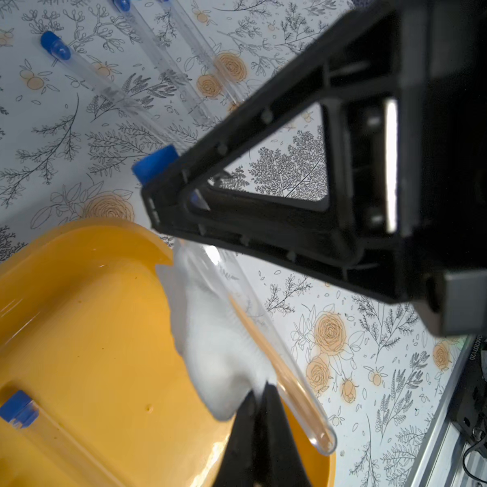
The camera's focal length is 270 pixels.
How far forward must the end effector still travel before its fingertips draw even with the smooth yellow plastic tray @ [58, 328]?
9.2 centimeters
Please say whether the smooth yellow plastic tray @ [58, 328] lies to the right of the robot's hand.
no
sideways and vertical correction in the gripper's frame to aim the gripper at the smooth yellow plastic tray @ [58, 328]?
left: 14.6 centimeters, down: 5.8 centimeters
